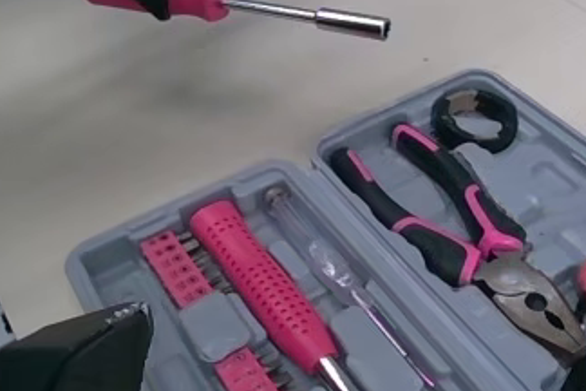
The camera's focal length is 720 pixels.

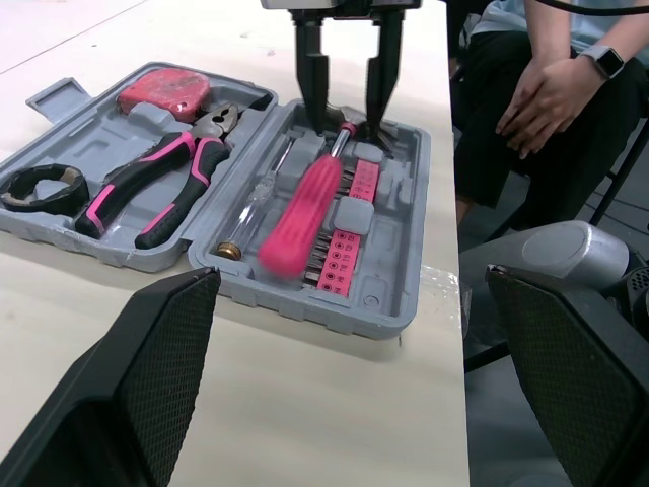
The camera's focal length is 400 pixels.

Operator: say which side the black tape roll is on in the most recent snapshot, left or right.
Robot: Left.
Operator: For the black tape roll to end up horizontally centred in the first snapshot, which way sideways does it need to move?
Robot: Left.
